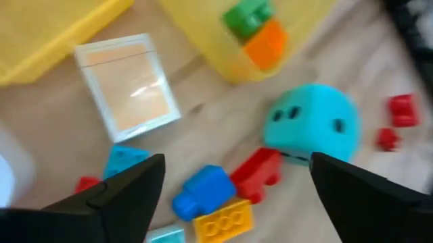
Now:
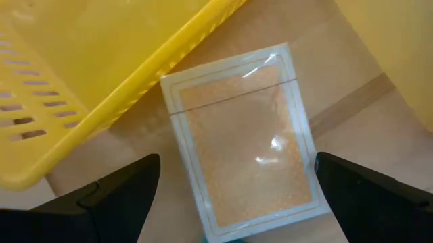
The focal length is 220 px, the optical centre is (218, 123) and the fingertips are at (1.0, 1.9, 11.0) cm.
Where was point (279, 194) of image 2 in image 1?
[151, 110]
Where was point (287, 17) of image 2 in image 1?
[148, 23]
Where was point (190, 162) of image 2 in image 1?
[98, 94]
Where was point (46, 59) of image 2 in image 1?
out of view
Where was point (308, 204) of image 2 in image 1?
[169, 113]
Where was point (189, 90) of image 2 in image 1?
[92, 53]
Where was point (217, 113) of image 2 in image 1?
[111, 67]
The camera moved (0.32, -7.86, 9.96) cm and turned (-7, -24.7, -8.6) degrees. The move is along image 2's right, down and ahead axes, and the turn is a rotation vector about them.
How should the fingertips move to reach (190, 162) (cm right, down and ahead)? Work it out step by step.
Match in image 1: (98, 94)
Lens distortion: small
Corrected for the turn = (98, 94) rotated by (7, 24.7, 8.6) degrees = (208, 62)
Disparity in y = 62 − 162 = -100 px
Pixels from centre = 62 − 123 = -61 px
Depth = (focal length × move down − pixels from centre × move ahead) / disparity = (220 × (-7.86) − (-61) × 9.96) / (-100) = (-1729.2 − (-607.56)) / (-100) = -1121.64 / (-100) = 11.2 cm
Right of the camera = (x − centre x) × depth / focal length = (190 − 218) × 11.2 / 220 = -1.4 cm
Down from the camera = (y − centre y) × depth / focal length = (162 − 123) × 11.2 / 220 = 2.0 cm
Offset = (right, down, depth) − fingertips = (-1.4, 2.0, 11.2) − (1.0, 1.9, 11.0) = (-2.4, 0.1, 0.2) cm
Would closing now pinch that exact spot? maybe
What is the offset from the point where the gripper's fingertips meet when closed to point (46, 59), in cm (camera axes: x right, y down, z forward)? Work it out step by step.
Match in image 1: out of view, so can't triangulate
Depth ≈ 12.3 cm
Right of the camera ≈ -9.8 cm
Down from the camera ≈ -3.6 cm
Offset = (right, down, depth) − fingertips = (-9.8, -3.6, 12.3) − (1.0, 1.9, 11.0) = (-10.8, -5.5, 1.3) cm
Would closing now pinch that exact spot? no
